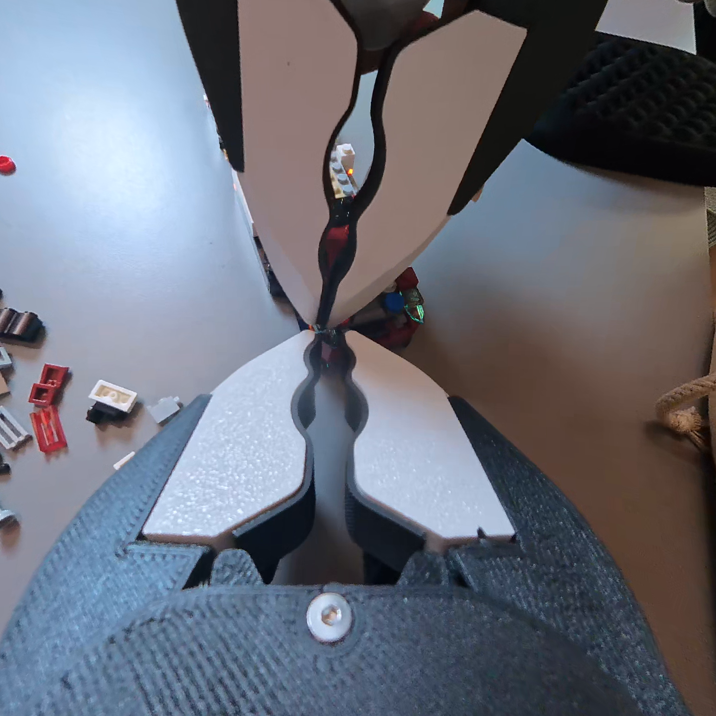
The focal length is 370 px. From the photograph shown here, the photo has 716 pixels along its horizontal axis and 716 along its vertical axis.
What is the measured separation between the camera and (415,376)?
10.5 centimetres

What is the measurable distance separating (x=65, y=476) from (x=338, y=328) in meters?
0.117

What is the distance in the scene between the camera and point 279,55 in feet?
0.273

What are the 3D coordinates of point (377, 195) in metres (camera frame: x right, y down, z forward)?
(0.005, -0.044, 0.103)

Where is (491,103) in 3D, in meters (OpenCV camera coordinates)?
(0.031, -0.061, 0.092)

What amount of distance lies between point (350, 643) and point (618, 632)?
0.038 meters

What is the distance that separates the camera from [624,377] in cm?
19.9

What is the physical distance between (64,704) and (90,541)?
0.024 m

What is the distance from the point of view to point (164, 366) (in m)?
0.155

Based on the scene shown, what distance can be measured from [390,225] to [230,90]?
0.051m

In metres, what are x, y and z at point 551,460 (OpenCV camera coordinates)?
(0.086, 0.046, 0.174)

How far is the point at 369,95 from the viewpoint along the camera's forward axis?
24.9 cm

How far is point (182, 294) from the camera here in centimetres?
16.9

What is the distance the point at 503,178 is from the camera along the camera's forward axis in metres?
0.242

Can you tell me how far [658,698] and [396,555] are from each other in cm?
3.7

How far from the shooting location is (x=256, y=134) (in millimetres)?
92

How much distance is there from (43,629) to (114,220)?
184 mm

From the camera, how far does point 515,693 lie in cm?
4.4
